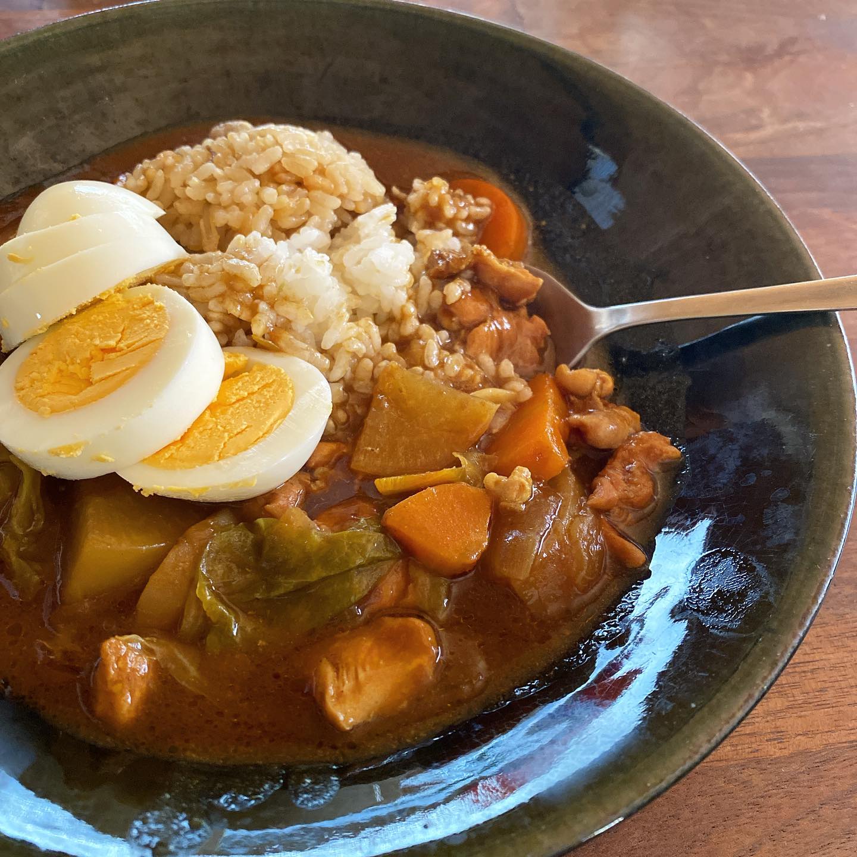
Query: what depth is the surface at (837, 149) at
Result: around 0.32 m
Query: I'd like the distance from the camera to the chicken piece @ (375, 670).
Result: around 0.21 m
Query: Quick one: depth of the brown seasoned rice?
Result: around 0.26 m
Query: Say the depth of the halved boiled egg @ (243, 432).
Result: around 0.22 m
Query: Looking at this photo, what's the depth of the carrot chunk @ (443, 526)?
Result: around 0.22 m
Query: the depth at the green vegetable piece @ (287, 576)?
Result: around 0.22 m
Query: the surface at (256, 728) vs the surface at (4, 65), which is further away
Result: the surface at (4, 65)
Query: Please tell me the depth of the surface at (125, 386) as seen from the camera.
Result: around 0.21 m
